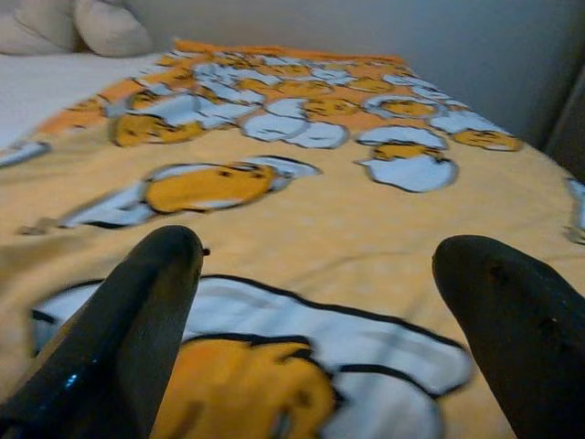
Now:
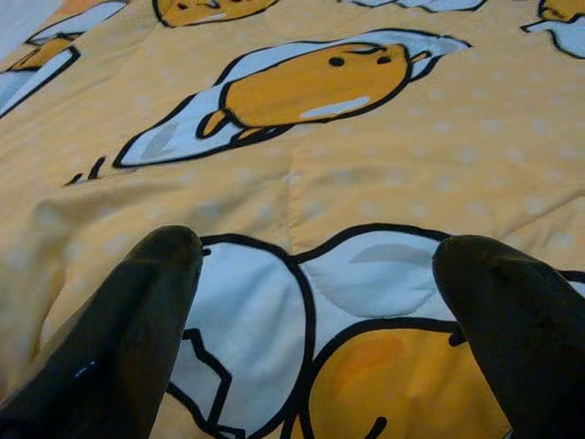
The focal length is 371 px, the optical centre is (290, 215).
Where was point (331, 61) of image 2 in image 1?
[222, 174]
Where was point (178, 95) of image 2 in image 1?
[113, 186]
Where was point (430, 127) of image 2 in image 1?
[272, 218]
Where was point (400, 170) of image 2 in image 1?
[244, 241]
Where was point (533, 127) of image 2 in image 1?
[334, 222]
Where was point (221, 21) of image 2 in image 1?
[158, 144]
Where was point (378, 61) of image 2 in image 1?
[252, 176]
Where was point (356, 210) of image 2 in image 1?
[210, 263]
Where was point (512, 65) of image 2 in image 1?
[337, 185]
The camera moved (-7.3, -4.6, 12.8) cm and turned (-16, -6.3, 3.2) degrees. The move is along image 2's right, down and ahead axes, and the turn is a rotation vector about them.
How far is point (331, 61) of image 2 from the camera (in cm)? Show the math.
Same point in image 1: (222, 174)
Lens distortion: small
Corrected for the turn = (222, 174) rotated by (16, 6.3, -3.2) degrees = (255, 67)
Parallax in x = 255 − 331 = -76 px
Pixels from centre = 255 − 290 = -35 px
Depth = (focal length × move right − pixels from centre × move ahead) / parallax = (371 × (-7.3) − (-35) × 12.8) / (-76) = (-2708.3 − (-448)) / (-76) = -2260.3 / (-76) = 29.7 cm
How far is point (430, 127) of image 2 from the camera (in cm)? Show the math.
Same point in image 1: (272, 218)
Lens distortion: small
Corrected for the turn = (272, 218) rotated by (16, 6.3, -3.2) degrees = (310, 112)
Parallax in x = 310 − 430 = -120 px
Pixels from centre = 310 − 290 = 20 px
Depth = (focal length × move right − pixels from centre × move ahead) / parallax = (371 × (-7.3) − 20 × 12.8) / (-120) = (-2708.3 − 256) / (-120) = -2964.3 / (-120) = 24.7 cm
